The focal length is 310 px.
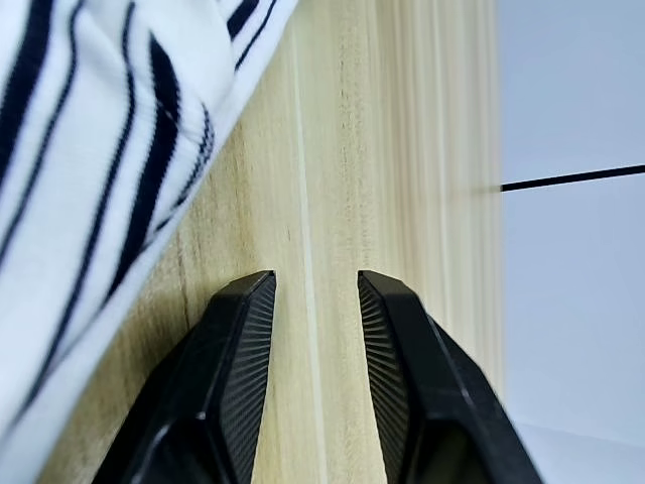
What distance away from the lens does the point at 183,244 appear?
81mm

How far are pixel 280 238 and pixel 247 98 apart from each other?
47 mm

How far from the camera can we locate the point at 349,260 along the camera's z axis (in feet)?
0.513

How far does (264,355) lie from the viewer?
0.087m

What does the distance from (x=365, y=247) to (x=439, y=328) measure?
0.105m

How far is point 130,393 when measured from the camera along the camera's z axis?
0.071 m

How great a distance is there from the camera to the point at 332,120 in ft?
0.463

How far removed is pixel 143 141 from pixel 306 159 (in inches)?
2.89

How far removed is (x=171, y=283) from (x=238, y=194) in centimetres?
3.5

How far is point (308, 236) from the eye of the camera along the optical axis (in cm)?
13.0

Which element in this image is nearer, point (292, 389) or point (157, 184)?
point (157, 184)

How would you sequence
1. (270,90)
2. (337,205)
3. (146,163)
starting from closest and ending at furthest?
(146,163)
(270,90)
(337,205)

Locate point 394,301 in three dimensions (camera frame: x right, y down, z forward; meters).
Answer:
(0.017, 0.010, 0.071)

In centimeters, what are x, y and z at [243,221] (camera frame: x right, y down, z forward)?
(-2.6, -1.2, 10.0)

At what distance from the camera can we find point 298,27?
0.119 metres

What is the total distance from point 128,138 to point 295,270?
0.074 m

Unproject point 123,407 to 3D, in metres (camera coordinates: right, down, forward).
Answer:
(-0.046, 0.034, 0.070)

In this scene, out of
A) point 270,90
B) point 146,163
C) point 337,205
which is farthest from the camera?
point 337,205

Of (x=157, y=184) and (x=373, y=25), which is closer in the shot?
(x=157, y=184)

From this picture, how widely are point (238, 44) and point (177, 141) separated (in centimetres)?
3.8

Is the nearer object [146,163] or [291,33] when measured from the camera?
[146,163]

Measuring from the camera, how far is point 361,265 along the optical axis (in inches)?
6.52

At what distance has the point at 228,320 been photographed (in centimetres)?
6.8
